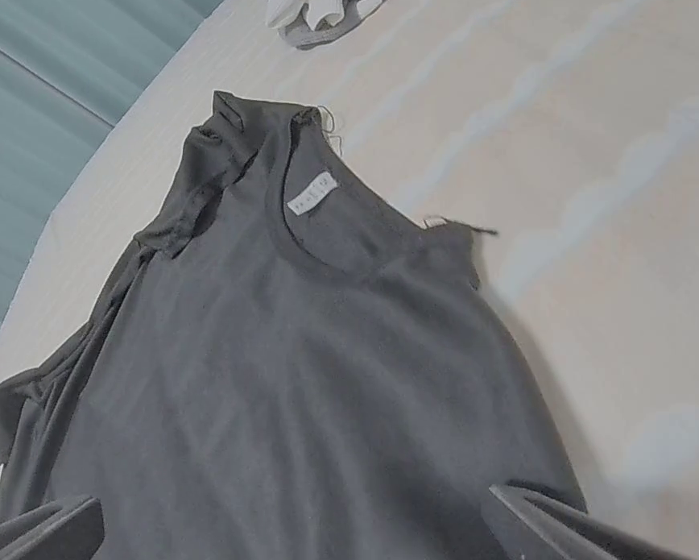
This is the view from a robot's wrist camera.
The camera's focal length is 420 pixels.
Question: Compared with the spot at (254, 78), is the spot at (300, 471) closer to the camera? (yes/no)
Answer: Yes

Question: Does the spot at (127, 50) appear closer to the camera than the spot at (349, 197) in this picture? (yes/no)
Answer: No

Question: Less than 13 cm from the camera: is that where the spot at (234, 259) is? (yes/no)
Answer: No

